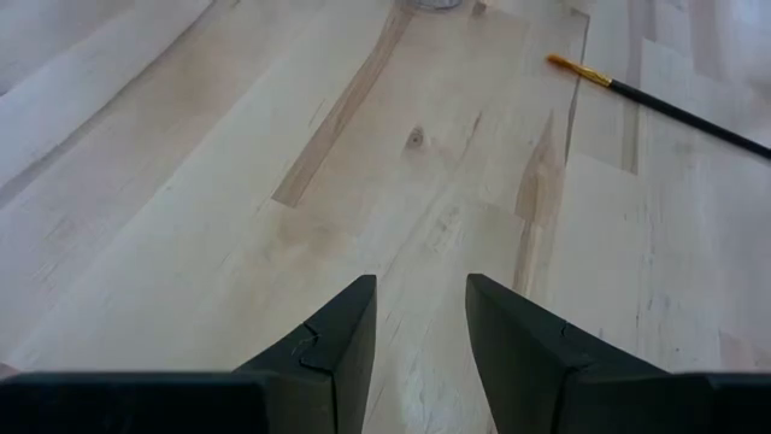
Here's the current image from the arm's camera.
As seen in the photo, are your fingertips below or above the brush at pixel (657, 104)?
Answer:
below
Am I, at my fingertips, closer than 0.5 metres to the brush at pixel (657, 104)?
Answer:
yep
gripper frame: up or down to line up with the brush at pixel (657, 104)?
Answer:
up
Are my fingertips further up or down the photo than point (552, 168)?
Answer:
down
